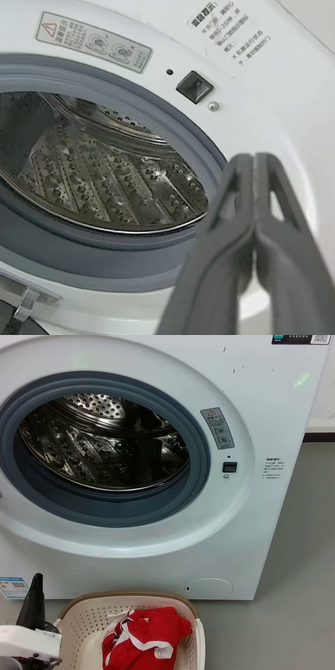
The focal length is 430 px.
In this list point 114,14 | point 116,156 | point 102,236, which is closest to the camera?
point 114,14

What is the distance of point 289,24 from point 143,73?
0.123m

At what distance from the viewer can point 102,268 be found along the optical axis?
1.934ft

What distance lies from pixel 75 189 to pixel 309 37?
1.778 feet

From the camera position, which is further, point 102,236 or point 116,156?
point 116,156

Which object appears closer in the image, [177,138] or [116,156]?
[177,138]

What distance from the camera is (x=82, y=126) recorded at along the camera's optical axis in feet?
2.839

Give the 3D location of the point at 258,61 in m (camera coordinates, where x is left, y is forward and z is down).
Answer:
(-0.061, 0.283, -0.073)

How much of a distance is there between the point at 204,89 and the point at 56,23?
118mm

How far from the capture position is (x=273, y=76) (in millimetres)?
288

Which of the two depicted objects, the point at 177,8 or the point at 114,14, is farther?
the point at 114,14

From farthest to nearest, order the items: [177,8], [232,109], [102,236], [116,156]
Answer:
1. [116,156]
2. [102,236]
3. [232,109]
4. [177,8]

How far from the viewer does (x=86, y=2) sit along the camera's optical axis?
0.932ft

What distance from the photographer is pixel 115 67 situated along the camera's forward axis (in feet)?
1.111

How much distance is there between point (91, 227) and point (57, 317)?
131 millimetres

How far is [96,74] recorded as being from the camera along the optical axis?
0.349 meters

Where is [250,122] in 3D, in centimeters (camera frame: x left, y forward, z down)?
(-6.8, 34.5, -3.7)

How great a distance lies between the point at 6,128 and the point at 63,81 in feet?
1.405

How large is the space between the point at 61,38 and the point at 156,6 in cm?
9.2

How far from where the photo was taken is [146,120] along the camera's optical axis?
1.197 ft

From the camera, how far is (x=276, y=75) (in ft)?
0.941

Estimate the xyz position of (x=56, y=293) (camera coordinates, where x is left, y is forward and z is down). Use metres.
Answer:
(0.147, 0.617, 0.168)

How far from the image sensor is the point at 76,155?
0.828 meters
